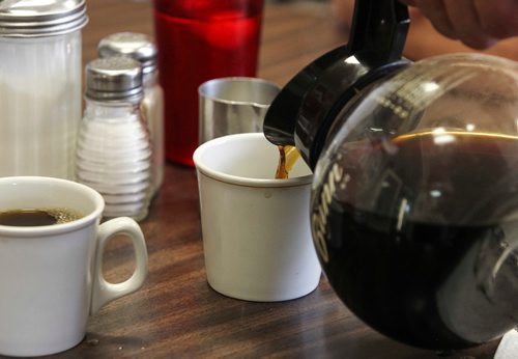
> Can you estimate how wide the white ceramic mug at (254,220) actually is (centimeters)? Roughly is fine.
7 cm
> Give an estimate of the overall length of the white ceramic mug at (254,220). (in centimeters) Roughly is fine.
11 cm
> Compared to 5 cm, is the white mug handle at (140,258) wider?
no
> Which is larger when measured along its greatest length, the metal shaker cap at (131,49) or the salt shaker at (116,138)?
the salt shaker
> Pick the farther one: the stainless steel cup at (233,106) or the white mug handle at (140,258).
the stainless steel cup
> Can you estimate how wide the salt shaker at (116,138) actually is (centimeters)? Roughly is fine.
5 cm
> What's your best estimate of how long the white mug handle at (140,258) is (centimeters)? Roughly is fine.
6 cm
